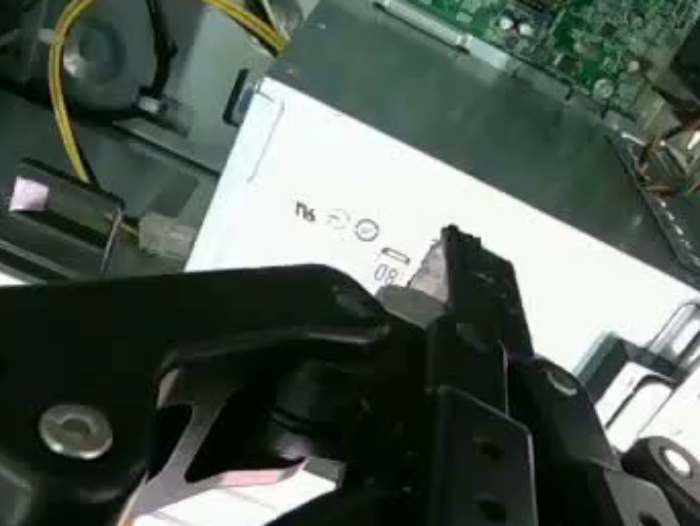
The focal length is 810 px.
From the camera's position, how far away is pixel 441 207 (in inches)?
8.54

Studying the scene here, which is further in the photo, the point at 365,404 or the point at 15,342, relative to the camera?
the point at 365,404

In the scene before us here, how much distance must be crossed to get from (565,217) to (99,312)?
0.156m

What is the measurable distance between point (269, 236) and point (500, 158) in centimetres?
7.2

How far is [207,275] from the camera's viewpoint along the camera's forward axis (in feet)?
0.348

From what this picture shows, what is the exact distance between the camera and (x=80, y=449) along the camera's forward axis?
73mm

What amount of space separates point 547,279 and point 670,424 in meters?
0.056

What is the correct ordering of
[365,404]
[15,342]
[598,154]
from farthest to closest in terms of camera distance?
[598,154], [365,404], [15,342]

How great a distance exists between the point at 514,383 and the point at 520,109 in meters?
0.212

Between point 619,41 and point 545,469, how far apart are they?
0.879 ft

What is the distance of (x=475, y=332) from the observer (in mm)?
120

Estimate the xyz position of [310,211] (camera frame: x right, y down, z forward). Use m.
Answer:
(-0.010, -0.013, 0.221)

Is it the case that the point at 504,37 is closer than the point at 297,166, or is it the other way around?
the point at 297,166

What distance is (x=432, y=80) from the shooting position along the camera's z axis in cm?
28.2

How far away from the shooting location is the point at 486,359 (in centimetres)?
11.3

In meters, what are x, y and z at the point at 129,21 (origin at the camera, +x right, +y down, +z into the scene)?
(-0.092, -0.101, 0.356)

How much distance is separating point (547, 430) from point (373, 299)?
30 mm

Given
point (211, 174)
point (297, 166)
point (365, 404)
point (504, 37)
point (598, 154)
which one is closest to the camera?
point (365, 404)

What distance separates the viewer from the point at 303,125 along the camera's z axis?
21.0 centimetres

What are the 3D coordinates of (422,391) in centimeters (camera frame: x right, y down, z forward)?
(0.9, 1.6, 10.0)

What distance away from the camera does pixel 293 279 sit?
0.113 meters

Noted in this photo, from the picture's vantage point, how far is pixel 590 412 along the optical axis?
11.4cm

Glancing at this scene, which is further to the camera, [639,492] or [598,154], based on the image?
[598,154]
